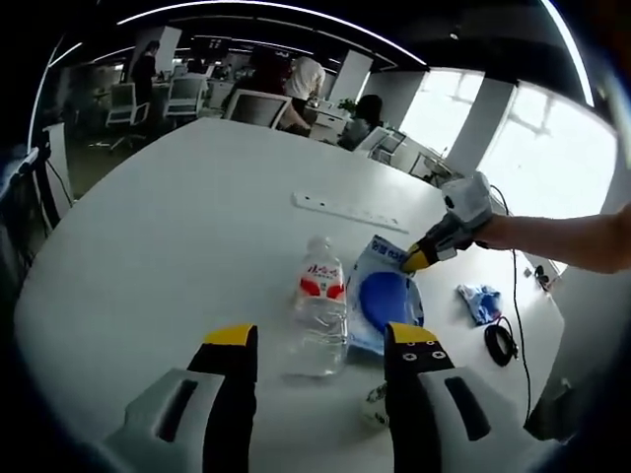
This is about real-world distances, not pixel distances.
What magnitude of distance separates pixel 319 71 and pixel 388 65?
389.8 centimetres

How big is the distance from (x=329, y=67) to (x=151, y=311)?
6.679 meters

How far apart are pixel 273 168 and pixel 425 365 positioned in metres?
0.519

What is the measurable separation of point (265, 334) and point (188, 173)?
363 millimetres

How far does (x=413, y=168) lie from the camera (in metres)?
2.883

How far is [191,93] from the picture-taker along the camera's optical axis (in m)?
1.727

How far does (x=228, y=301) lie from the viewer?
0.677 feet

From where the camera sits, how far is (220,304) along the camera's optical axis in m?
0.200

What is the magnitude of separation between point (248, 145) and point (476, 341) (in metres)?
0.778

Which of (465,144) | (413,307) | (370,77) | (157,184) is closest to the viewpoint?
(413,307)

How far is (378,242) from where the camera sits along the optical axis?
0.330 m

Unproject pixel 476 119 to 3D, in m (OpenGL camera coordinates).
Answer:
(2.266, 1.674, -2.027)

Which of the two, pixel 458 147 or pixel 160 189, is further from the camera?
pixel 458 147

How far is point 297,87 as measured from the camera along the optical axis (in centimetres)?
206.4

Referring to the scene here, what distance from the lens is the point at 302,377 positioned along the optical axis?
169 millimetres

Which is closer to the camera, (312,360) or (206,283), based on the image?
(312,360)

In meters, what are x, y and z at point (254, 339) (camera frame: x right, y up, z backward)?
(-0.034, -0.054, -0.095)

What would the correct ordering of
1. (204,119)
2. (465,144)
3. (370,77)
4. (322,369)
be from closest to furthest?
(322,369)
(204,119)
(465,144)
(370,77)

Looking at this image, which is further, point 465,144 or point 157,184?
point 465,144

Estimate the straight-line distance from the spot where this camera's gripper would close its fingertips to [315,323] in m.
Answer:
0.058

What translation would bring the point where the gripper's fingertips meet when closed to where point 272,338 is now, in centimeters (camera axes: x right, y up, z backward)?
(-4.7, -5.7, -6.9)

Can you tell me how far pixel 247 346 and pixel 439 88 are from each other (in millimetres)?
4617

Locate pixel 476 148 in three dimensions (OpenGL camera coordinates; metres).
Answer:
(2.154, 1.196, -2.086)

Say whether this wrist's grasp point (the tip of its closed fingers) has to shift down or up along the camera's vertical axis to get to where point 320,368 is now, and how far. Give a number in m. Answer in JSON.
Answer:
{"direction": "down", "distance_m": 0.080}

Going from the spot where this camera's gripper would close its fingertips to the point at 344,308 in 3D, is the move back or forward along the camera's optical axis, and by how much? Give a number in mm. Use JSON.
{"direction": "forward", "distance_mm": 70}

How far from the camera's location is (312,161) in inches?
25.29

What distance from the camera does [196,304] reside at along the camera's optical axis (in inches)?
7.32
